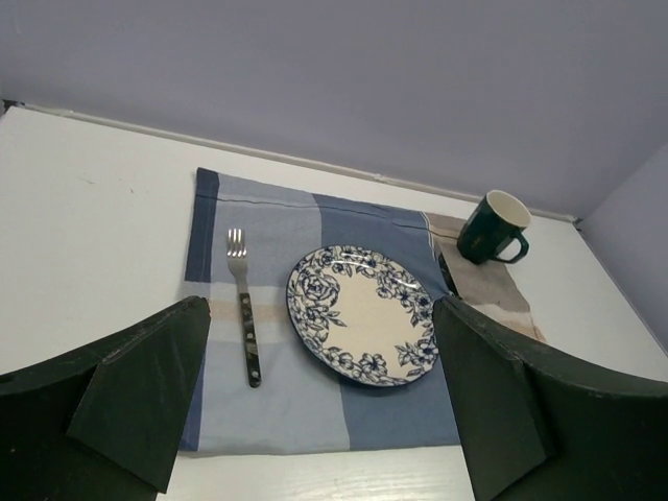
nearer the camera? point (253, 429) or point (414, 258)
Point (253, 429).
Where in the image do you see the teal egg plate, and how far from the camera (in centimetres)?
Not in the image.
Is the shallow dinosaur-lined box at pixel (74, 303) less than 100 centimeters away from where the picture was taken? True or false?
Not visible.
